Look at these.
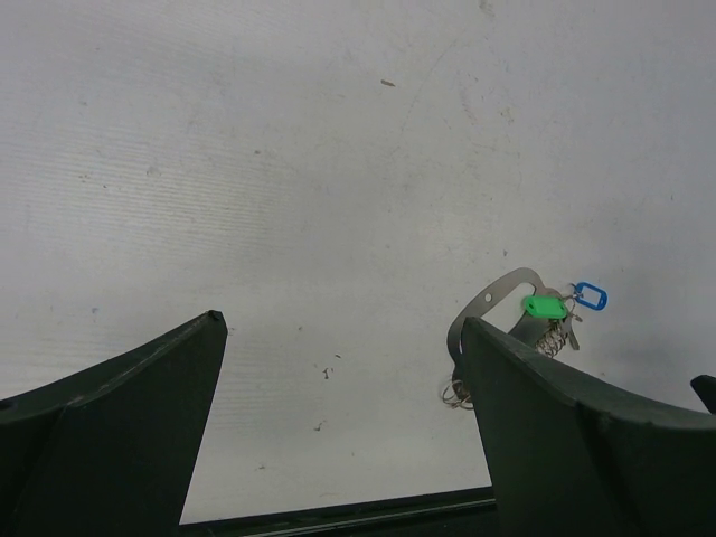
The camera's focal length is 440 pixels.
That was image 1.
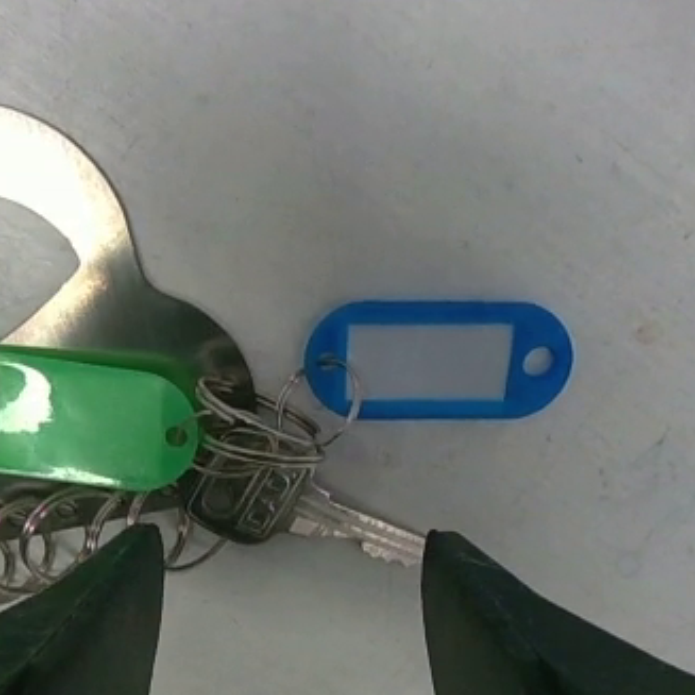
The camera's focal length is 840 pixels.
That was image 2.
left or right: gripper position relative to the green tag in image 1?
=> left
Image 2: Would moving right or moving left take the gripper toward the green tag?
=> left
